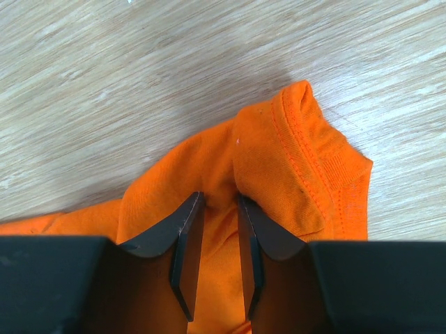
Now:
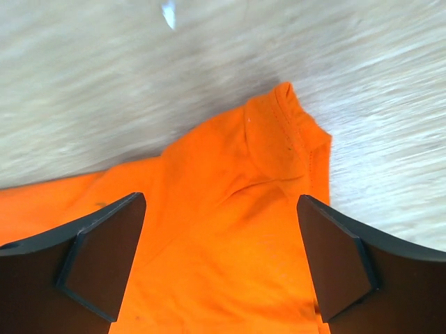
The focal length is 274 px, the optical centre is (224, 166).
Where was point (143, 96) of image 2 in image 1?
[99, 110]
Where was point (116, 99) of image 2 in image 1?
[61, 115]
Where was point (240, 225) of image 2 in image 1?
hidden
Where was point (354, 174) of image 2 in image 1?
[413, 216]
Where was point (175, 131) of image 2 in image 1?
[148, 158]
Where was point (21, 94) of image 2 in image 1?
out of view
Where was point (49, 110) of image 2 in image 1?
out of view
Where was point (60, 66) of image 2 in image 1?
out of view
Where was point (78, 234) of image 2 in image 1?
on the gripper
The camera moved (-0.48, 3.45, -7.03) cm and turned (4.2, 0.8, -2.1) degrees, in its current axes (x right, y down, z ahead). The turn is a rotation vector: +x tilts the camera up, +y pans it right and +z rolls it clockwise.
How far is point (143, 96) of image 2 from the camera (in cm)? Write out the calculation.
Same point in image 1: (99, 110)
Lens distortion: small
With the camera's turn undone = (99, 110) rotated by (-4.2, -0.8, 2.1) degrees = (98, 126)
Shift in x = 98 - 143 = -45 px
Pixels from centre = 98 - 224 = -126 px
Depth = (focal length × move right - pixels from centre × move ahead) / shift = (274 × (-0.48) - (-126) × (-7.03)) / (-45) = (-131.52 - 885.78) / (-45) = -1017.3 / (-45) = 22.6 cm
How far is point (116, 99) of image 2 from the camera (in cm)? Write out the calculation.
Same point in image 1: (61, 115)
Lens distortion: small
With the camera's turn undone = (61, 115) rotated by (-4.2, -0.8, 2.1) degrees = (59, 129)
Shift in x = 59 - 116 = -57 px
Pixels from centre = 59 - 224 = -165 px
Depth = (focal length × move right - pixels from centre × move ahead) / shift = (274 × (-0.48) - (-165) × (-7.03)) / (-57) = (-131.52 - 1159.95) / (-57) = -1291.47 / (-57) = 22.7 cm
